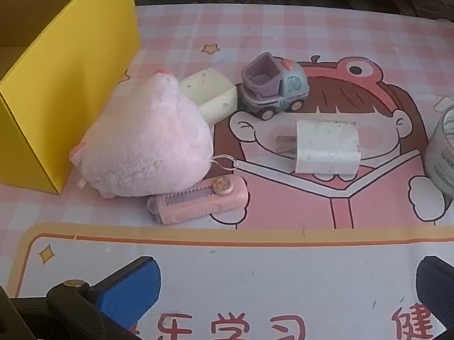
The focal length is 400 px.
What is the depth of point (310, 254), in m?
0.279
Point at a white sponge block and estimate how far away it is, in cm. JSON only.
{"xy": [212, 91], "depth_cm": 33.8}
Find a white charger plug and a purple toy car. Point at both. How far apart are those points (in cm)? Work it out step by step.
White charger plug: at (326, 147), depth ≈ 30.8 cm
Purple toy car: at (276, 85), depth ≈ 33.8 cm
Offset across the image ≈ 6.8 cm
Depth offset = 33.8 - 30.8 = 3.0 cm
Distance = √(offset across the image² + depth offset²) = √(6.8² + 3.0²) = 7.4 cm
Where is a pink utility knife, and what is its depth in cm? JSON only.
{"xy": [199, 206], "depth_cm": 28.4}
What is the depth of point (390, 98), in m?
0.388
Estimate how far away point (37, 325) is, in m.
0.076
